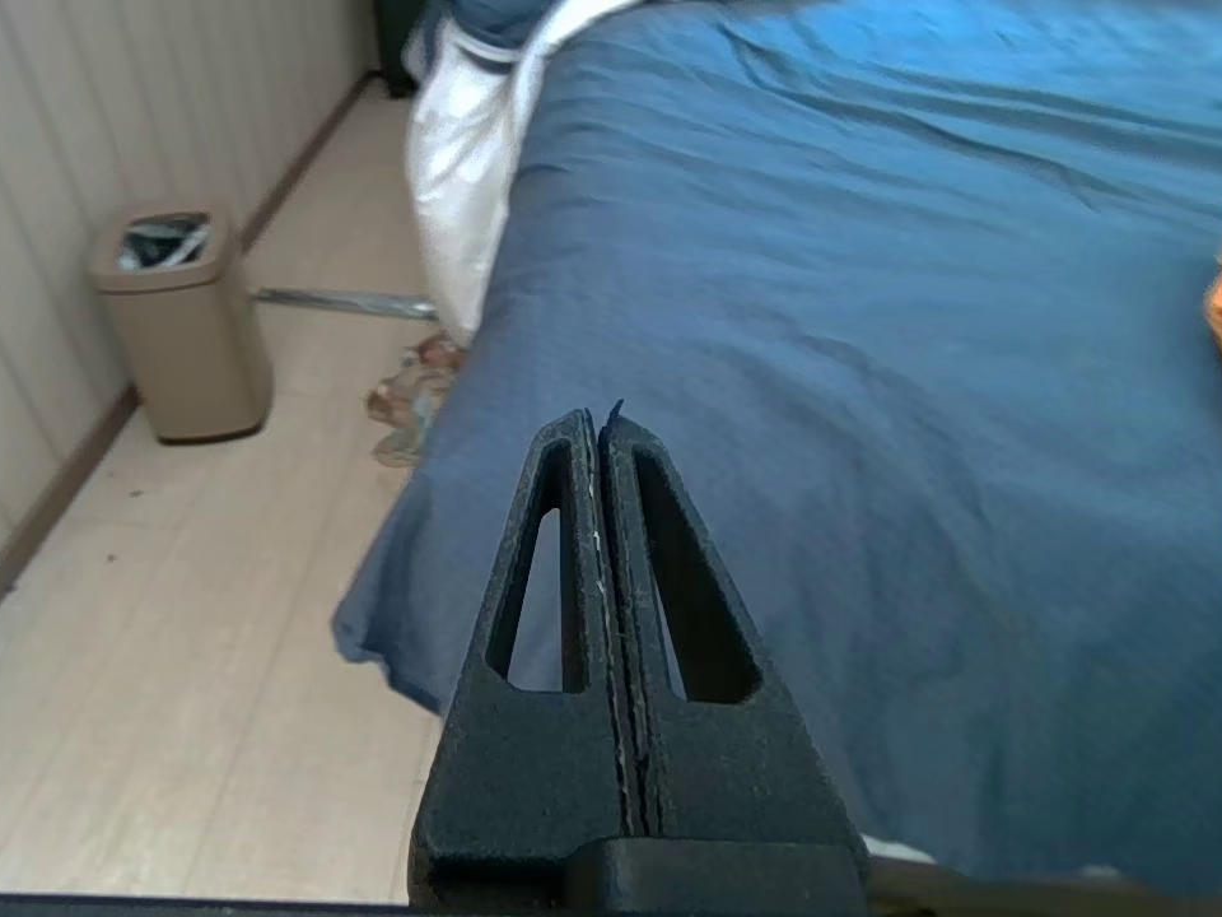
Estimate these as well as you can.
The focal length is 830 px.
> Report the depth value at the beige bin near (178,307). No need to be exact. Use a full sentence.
The z-distance from the camera to the beige bin near (178,307) is 103 cm.
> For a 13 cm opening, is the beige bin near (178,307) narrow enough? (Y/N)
N
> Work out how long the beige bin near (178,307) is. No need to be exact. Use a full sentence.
The span of the beige bin near (178,307) along its longest direction is 33 cm.
